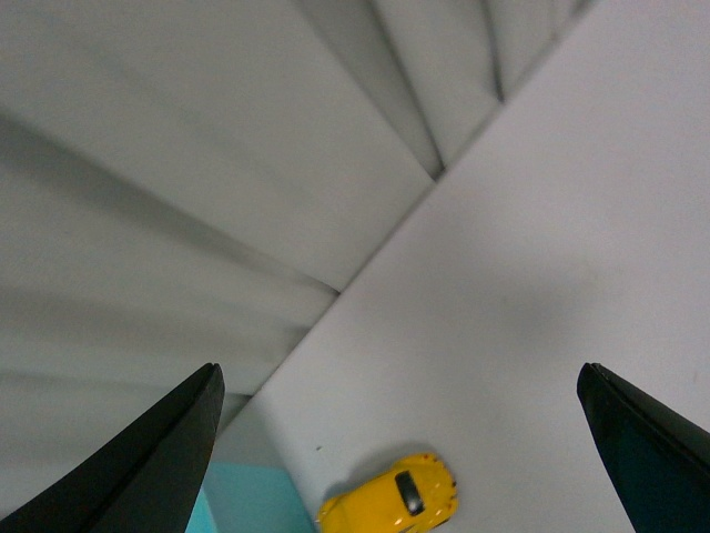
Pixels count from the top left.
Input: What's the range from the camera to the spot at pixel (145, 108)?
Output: approx. 7.4 inches
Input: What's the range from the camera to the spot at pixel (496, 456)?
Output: approx. 11.5 inches
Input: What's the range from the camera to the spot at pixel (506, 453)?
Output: approx. 11.4 inches
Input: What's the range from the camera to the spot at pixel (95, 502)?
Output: approx. 2.4 inches
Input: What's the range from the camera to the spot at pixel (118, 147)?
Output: approx. 7.5 inches
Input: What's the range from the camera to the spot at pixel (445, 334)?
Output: approx. 13.3 inches
